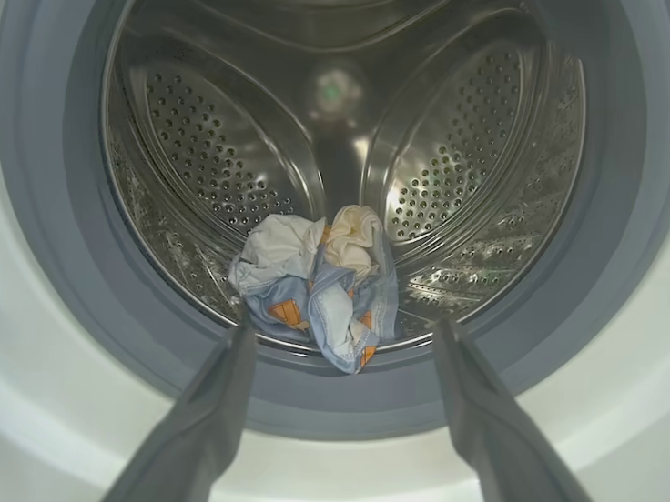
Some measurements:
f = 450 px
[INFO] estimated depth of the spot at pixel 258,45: 45.9 cm
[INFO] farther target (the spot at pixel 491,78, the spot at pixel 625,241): the spot at pixel 491,78
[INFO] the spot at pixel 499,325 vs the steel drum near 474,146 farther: the steel drum near 474,146
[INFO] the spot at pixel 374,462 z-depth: 31.9 cm
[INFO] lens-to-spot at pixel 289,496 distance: 32.8 cm
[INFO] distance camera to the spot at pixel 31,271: 22.0 cm
